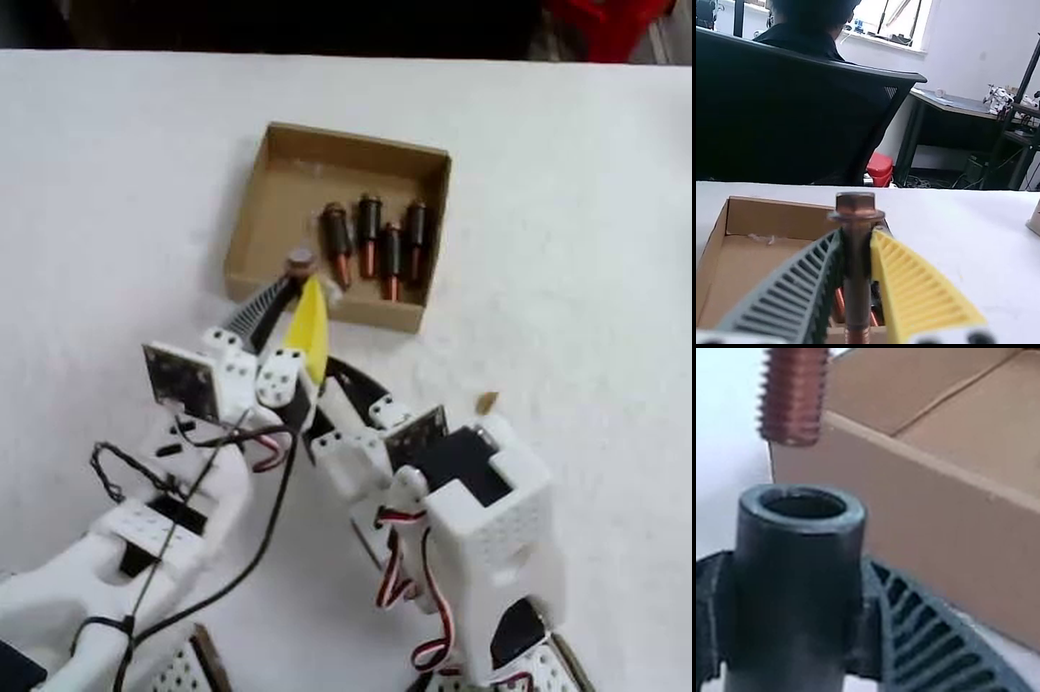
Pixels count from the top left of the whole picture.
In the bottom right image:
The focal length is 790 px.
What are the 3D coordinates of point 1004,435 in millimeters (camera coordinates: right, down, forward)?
(46, -29, 270)

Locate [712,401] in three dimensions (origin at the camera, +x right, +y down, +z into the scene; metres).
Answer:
(-0.059, -0.045, 0.297)

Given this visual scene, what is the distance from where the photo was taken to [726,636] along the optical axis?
125 millimetres

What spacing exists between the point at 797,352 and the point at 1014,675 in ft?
0.161

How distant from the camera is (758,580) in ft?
0.401

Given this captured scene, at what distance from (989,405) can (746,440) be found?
3.48 inches

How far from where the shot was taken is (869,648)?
12.0cm

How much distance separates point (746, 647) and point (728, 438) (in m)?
0.160

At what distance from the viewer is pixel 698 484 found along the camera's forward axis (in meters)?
0.254

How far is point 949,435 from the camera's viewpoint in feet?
0.892

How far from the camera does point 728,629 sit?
0.125 meters

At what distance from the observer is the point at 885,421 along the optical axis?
0.885 feet

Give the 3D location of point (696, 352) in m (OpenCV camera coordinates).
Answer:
(-0.073, -0.071, 0.330)

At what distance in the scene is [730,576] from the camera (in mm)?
126

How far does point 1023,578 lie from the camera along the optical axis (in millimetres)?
187

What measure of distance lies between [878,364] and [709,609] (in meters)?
0.157

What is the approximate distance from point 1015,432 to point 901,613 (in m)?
0.167
